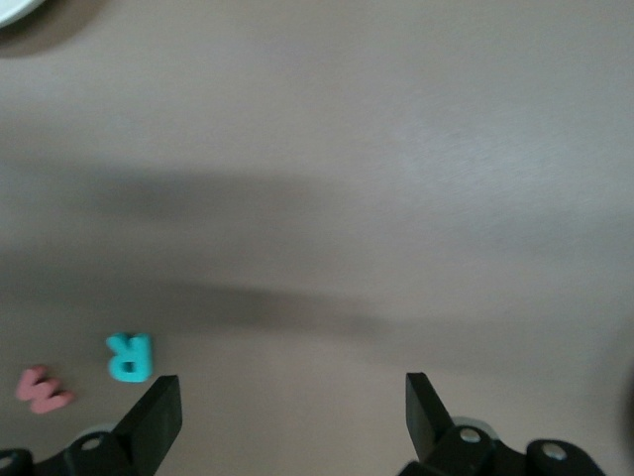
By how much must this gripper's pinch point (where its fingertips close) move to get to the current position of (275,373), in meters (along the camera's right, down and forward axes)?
(-0.020, 0.036, 0.110)

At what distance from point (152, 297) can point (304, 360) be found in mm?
116

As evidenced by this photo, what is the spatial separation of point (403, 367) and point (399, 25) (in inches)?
8.93

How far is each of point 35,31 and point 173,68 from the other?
0.091m

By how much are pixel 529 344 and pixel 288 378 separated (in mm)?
171

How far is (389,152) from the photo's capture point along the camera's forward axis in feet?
0.817

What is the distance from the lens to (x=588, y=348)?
10.46 inches

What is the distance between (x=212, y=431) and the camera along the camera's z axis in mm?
283

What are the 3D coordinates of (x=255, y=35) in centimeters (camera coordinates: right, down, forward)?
(-4.0, -12.9, 24.0)

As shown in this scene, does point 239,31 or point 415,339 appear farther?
point 415,339

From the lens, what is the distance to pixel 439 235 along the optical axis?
0.256 m

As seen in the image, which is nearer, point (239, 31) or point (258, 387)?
point (239, 31)

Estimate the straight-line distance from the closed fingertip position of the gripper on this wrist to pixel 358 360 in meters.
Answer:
0.117

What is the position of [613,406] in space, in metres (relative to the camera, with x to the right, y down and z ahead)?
(0.210, 0.119, 0.271)

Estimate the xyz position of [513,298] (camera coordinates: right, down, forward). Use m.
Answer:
(0.134, 0.041, 0.262)

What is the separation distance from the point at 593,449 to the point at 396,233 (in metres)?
0.217

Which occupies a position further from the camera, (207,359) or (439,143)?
(207,359)

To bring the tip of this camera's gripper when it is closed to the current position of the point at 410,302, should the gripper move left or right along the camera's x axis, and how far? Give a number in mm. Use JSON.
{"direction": "right", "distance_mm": 74}

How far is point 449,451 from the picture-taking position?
98mm

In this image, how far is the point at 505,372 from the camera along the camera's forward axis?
10.63 inches

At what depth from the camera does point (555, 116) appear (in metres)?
0.243

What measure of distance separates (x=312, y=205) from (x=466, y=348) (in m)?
0.147

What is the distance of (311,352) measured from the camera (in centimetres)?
27.1

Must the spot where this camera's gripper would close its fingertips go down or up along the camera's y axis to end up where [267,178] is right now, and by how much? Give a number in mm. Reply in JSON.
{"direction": "up", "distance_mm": 100}

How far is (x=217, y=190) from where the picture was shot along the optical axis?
256mm
